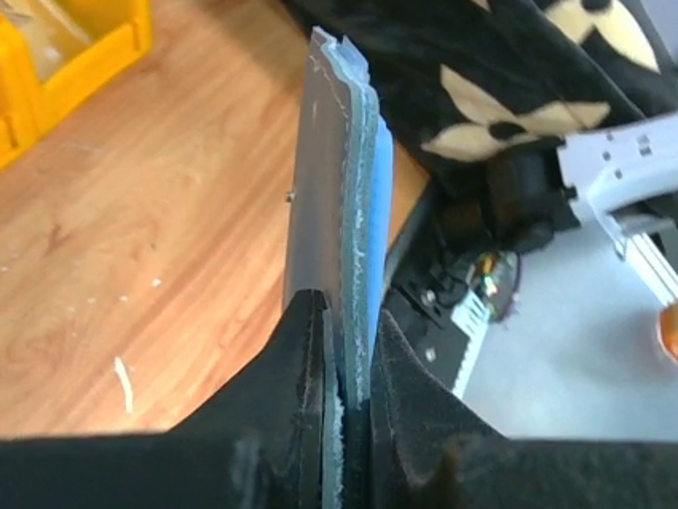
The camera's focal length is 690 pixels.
The surface at (77, 192) and the surface at (303, 367): which of them is farther from the lens? Use a full sentence.
Answer:
Given the surface at (77, 192) and the surface at (303, 367), the farther one from the lens is the surface at (77, 192).
Does the surface at (348, 410) or the surface at (37, 102) sit farther from the camera? Use a full sentence.
Answer:
Given the surface at (348, 410) and the surface at (37, 102), the farther one from the lens is the surface at (37, 102).
Distance of the surface at (204, 114) from the lens, in centimeters? Use a full sentence.
Answer:
From where the picture was taken, the surface at (204, 114) is about 54.1 cm away.
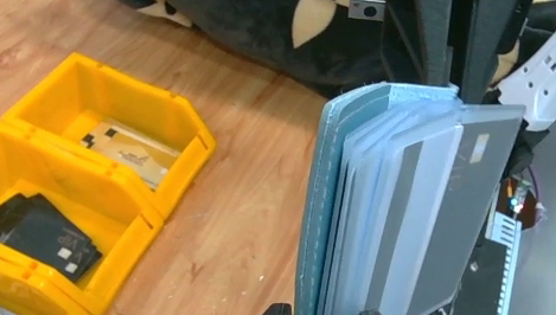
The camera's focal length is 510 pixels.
The surface at (486, 265) and the surface at (453, 60): which of them is farther from the lens? Use a full sentence.
Answer:
Given the surface at (486, 265) and the surface at (453, 60), the farther one from the lens is the surface at (486, 265).
Distance of the surface at (503, 220) from the lens, in centimeters? Use a full sentence.
Answer:
From where the picture was taken, the surface at (503, 220) is about 61.7 cm away.
